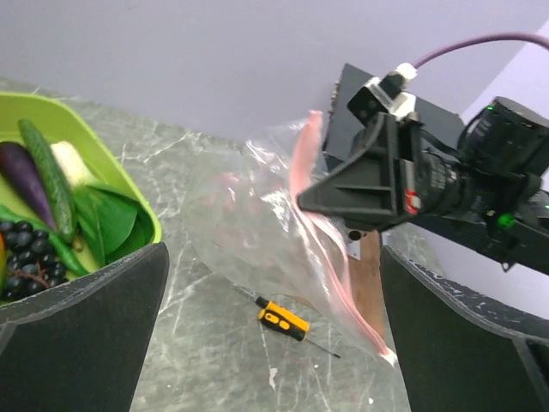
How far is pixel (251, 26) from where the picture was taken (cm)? 75.0 centimetres
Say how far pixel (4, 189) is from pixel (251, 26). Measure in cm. 52.5 centimetres
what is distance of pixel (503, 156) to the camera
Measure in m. 0.311 metres
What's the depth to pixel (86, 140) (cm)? 60.3 centimetres
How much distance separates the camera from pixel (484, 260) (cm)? 90.7 centimetres
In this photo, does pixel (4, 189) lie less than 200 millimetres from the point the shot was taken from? No
